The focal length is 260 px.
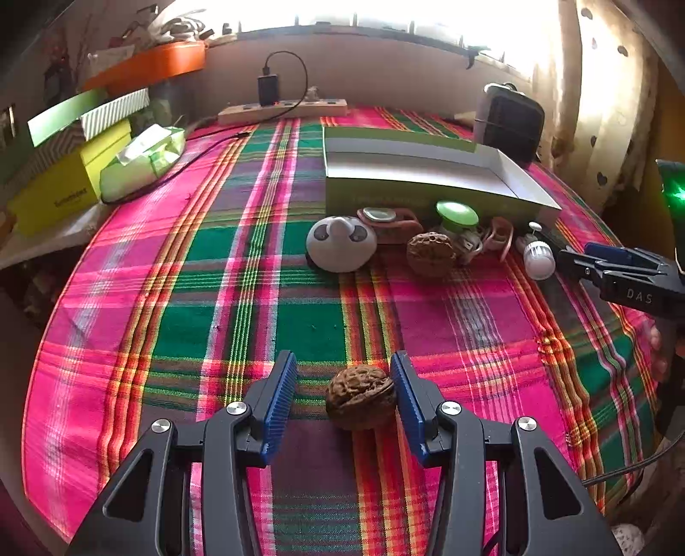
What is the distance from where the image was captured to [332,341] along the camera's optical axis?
13.5 cm

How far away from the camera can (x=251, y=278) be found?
16.0 cm

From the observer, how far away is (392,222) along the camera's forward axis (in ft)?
0.556

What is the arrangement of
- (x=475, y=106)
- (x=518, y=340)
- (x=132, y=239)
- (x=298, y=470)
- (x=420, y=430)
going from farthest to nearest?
1. (x=475, y=106)
2. (x=132, y=239)
3. (x=518, y=340)
4. (x=298, y=470)
5. (x=420, y=430)

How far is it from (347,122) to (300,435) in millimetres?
467

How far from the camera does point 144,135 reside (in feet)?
0.766

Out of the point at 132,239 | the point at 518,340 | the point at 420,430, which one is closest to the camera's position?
the point at 420,430

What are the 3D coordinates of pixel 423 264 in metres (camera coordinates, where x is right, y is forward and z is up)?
(0.049, 0.155, 0.016)

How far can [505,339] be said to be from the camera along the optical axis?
0.455 feet

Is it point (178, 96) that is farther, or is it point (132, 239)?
point (178, 96)

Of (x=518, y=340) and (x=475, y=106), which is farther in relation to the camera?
(x=475, y=106)

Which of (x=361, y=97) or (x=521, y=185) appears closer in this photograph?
(x=521, y=185)

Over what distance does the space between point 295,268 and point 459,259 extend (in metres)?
0.112

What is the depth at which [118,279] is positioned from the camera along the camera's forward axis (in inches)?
6.04

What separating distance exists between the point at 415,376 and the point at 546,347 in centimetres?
11.5

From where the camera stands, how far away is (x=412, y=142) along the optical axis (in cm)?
27.9

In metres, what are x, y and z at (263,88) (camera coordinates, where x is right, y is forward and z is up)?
(-0.151, 0.379, 0.388)

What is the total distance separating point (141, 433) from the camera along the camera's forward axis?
0.300 feet

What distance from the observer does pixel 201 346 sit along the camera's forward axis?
0.128m

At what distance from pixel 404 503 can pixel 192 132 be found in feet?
2.031

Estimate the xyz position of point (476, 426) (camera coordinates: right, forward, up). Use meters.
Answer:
(0.040, 0.064, -0.041)

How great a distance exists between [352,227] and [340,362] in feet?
0.270

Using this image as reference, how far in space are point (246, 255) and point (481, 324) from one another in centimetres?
16.0
